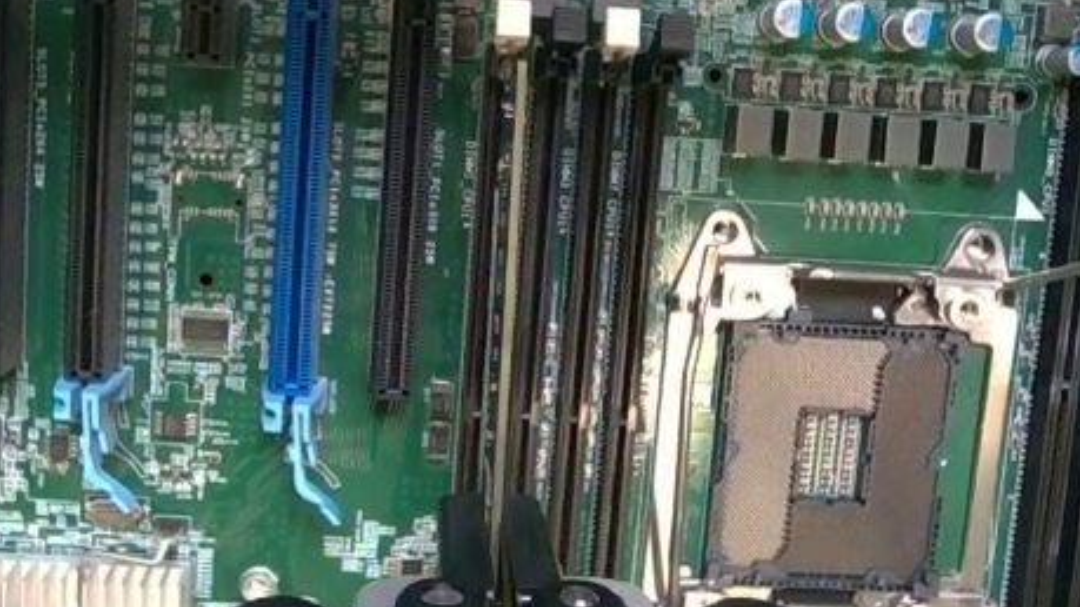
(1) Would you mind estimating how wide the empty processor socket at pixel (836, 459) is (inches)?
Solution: In reality, the empty processor socket at pixel (836, 459) is 2.0 in wide.
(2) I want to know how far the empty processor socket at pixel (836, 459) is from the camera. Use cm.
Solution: The estimated depth of the empty processor socket at pixel (836, 459) from the camera is 20.2 cm.
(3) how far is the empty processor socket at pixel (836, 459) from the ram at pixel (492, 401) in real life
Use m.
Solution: From the ram at pixel (492, 401) to the empty processor socket at pixel (836, 459) it is 0.077 m.
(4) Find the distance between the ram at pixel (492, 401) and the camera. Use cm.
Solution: The distance between the lens and the ram at pixel (492, 401) is 19.8 cm.
